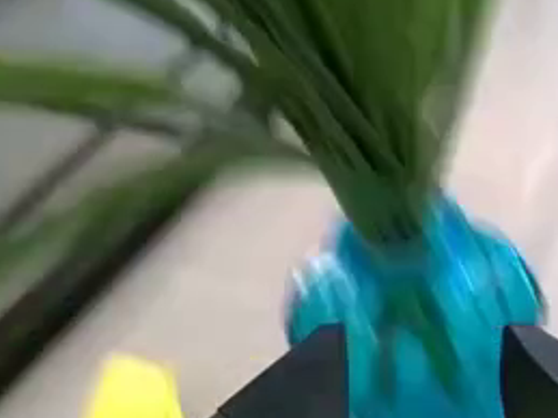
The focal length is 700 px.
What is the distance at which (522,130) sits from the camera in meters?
0.34

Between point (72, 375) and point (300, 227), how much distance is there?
0.12 metres

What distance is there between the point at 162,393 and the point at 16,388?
0.09m

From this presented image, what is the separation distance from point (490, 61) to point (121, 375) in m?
0.27

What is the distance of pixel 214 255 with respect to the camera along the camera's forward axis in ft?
1.05

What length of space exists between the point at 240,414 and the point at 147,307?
238 millimetres

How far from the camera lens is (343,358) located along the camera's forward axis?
94 millimetres

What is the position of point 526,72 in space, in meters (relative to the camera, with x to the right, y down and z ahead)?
(0.137, -0.076, 0.377)

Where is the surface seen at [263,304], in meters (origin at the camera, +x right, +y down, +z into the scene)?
(-0.006, 0.040, 0.292)

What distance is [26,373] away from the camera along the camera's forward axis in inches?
11.53

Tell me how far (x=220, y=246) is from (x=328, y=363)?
9.38 inches

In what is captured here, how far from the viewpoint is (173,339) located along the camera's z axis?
0.949 feet

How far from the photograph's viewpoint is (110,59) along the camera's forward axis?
228.4 centimetres

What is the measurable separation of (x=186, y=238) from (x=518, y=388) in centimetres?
25.4

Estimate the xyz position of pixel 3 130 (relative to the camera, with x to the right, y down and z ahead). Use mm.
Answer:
(-783, -223, 2111)

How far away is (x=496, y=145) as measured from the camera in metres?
0.34

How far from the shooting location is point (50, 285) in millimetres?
308

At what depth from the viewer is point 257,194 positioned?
1.139 ft
